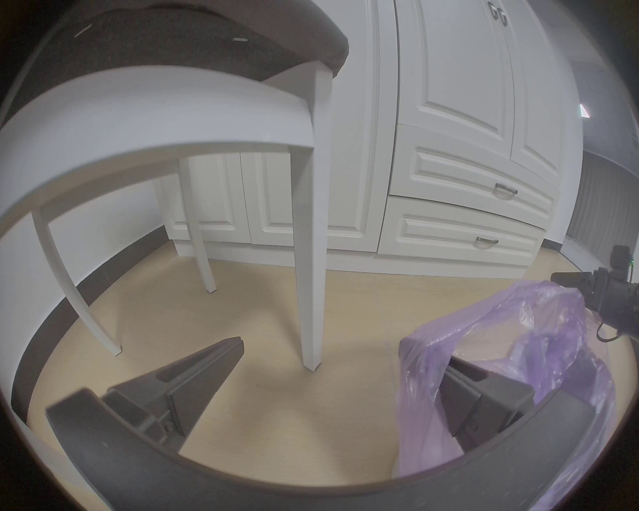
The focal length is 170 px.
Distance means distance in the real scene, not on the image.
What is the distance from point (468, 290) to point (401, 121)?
56.8 centimetres

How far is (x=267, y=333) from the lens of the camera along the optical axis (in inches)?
14.15

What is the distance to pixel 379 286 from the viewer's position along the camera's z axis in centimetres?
51.3

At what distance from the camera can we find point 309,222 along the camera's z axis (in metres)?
0.147

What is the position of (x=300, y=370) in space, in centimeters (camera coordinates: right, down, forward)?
(-3.6, 21.6, 28.9)

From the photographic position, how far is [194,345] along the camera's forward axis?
30.7 cm

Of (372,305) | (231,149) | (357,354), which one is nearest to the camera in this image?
(231,149)

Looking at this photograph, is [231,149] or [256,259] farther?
[256,259]

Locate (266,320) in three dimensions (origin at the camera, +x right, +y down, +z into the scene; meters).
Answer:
(-0.128, 0.155, 0.391)

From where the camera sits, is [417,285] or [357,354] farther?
[417,285]

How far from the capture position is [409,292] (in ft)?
1.593

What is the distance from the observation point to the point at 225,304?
1.399 feet

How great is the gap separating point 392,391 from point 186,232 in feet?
2.536

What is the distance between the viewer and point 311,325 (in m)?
0.218

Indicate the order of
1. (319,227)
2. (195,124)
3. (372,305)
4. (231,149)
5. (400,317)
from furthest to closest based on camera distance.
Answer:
(372,305), (400,317), (319,227), (231,149), (195,124)

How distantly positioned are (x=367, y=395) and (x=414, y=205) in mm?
463

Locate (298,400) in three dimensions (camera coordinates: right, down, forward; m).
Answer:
(-0.036, 0.245, 0.240)

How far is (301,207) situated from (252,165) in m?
0.380

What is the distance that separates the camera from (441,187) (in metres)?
0.390

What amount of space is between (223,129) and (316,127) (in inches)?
2.87

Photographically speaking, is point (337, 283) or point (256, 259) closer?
point (337, 283)

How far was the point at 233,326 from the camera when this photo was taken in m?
0.367

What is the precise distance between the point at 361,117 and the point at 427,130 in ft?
0.560
